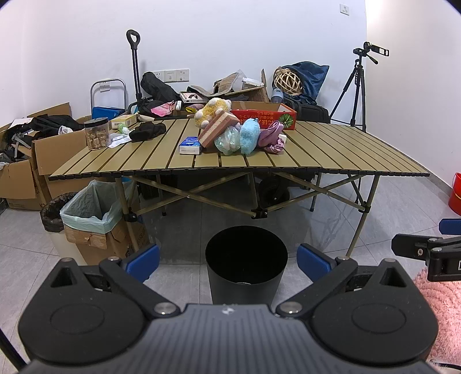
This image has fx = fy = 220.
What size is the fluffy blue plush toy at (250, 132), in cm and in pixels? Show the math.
Physical size: about 8.6 cm
Edge pixels: (250, 118), (250, 152)
Apparent size = 152 - 118 = 34 px
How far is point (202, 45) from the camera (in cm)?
122.5
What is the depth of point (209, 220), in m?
1.118
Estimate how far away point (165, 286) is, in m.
0.752
